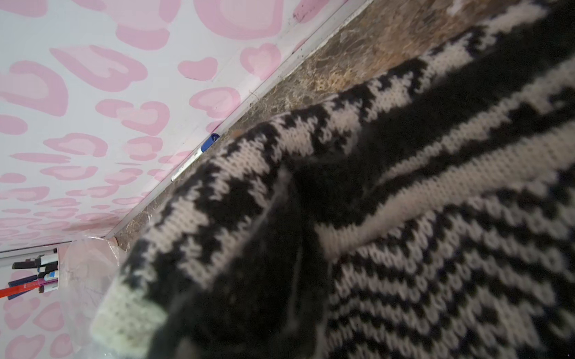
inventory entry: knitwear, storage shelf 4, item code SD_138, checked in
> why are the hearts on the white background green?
they aren't green, they're pink.
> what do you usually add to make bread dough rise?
yeast
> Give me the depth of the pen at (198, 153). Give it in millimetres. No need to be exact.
approximately 329 millimeters
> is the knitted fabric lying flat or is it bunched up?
it's bunched up, with a deep fold in it.
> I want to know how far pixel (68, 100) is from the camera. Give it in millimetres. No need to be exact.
approximately 211 millimeters
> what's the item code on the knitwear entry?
SD_138
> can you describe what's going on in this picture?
a black and white patterned knit takes up much of the view, lying on a brown mottled surface. behind it is a white wall or panel with pink hearts and blotches, and a clear container with some pen-like things sits off in the lower left corner. the whole view looks tilted.
